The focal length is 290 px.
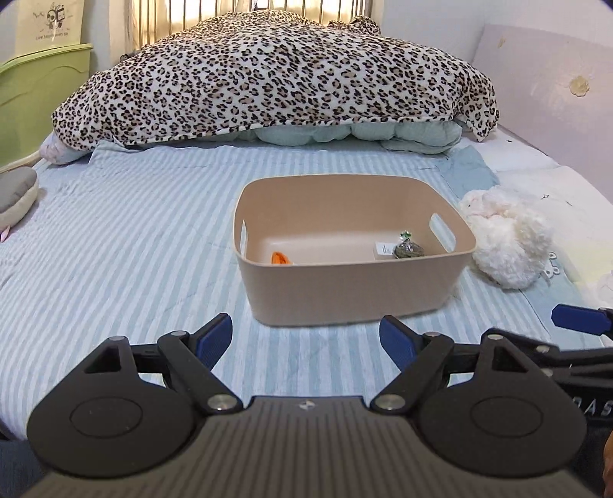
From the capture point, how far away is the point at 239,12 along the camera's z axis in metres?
1.244

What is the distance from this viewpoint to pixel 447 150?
2.829 ft

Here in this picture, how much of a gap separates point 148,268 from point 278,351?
250mm

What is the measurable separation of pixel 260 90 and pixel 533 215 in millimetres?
715

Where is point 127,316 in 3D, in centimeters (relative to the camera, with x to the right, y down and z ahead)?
(-24.9, 9.1, 33.1)

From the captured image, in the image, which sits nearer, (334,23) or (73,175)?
(73,175)

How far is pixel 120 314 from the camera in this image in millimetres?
331

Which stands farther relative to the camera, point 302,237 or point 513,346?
point 302,237

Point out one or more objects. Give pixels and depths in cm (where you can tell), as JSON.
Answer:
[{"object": "beige plastic bin", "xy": [345, 291], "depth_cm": 30.2}, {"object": "leopard-print blanket", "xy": [268, 77], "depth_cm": 67.7}, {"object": "white fluffy plush toy", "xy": [506, 239], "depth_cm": 38.2}, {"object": "green bow", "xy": [405, 236], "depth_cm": 46.9}, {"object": "white card", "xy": [384, 251], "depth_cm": 45.6}, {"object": "pink wall panel", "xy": [556, 96]}]

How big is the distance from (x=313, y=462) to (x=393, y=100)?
85.5 centimetres

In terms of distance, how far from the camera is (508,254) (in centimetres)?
37.6

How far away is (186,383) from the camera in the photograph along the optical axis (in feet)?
0.217

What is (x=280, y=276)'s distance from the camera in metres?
0.278

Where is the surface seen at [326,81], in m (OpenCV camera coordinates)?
(0.051, -0.464, 0.686)

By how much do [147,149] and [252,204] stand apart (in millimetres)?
598

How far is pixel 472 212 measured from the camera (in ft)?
1.509

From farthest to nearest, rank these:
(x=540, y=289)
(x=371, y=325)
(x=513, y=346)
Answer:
(x=540, y=289)
(x=371, y=325)
(x=513, y=346)

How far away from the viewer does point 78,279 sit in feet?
1.194
